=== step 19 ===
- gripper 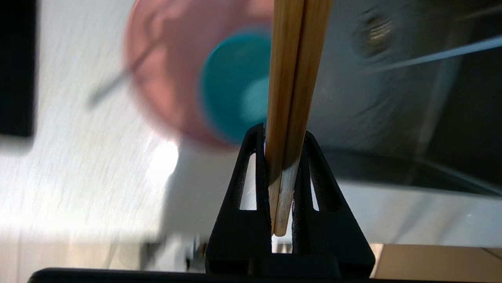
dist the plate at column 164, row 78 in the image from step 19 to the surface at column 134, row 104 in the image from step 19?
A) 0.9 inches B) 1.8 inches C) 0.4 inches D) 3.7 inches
B
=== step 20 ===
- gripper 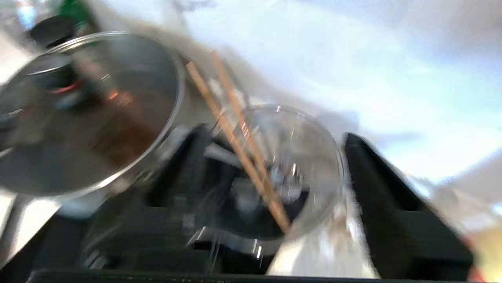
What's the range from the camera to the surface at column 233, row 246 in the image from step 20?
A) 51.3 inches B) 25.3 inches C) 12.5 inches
C
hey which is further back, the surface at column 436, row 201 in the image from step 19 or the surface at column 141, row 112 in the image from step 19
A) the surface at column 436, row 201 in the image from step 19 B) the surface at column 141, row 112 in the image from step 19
A
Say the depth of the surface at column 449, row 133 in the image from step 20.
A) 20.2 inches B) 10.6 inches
B
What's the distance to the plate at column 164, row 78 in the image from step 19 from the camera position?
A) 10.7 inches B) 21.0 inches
A
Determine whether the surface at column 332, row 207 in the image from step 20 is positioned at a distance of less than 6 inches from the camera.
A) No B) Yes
A
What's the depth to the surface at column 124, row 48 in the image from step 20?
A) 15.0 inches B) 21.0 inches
A
